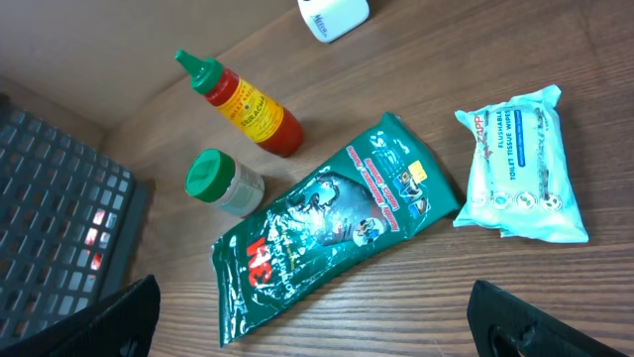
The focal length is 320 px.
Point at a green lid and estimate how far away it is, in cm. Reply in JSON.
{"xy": [212, 172], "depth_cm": 38.0}
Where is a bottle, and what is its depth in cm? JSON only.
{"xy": [252, 110], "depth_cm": 37.4}
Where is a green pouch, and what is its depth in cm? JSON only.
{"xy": [374, 194], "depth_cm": 32.1}
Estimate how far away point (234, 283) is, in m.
0.374
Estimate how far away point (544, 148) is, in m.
0.235
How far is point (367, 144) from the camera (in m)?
0.352
